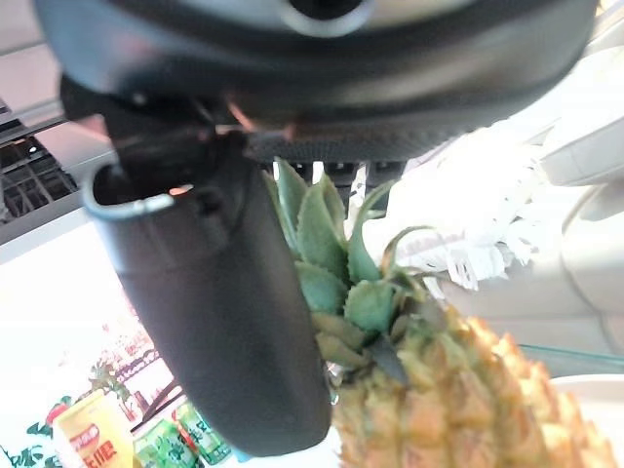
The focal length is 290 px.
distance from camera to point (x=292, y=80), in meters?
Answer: About 0.048 meters.
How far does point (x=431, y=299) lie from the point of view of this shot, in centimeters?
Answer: About 10.9 centimeters.
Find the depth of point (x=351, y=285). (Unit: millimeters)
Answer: About 104 millimeters.
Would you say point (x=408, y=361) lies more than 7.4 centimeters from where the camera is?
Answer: Yes.
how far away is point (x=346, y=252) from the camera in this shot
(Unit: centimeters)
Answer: About 10.4 centimeters.
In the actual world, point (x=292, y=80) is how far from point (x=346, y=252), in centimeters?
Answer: About 6.6 centimeters.
